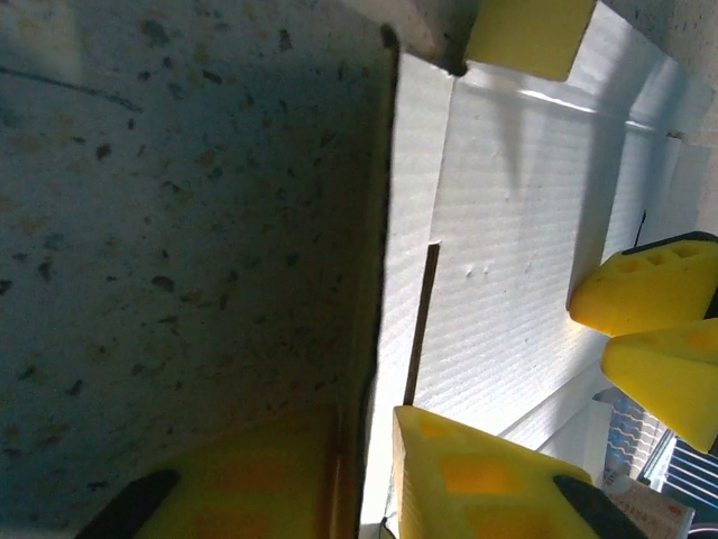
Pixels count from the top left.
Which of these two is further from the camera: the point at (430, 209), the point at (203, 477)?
The point at (430, 209).
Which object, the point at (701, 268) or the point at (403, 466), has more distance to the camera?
The point at (701, 268).
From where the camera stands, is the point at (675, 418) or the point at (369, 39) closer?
The point at (369, 39).
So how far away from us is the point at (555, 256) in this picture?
17.2 centimetres.
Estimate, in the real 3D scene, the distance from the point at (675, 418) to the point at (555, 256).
6.7 centimetres.
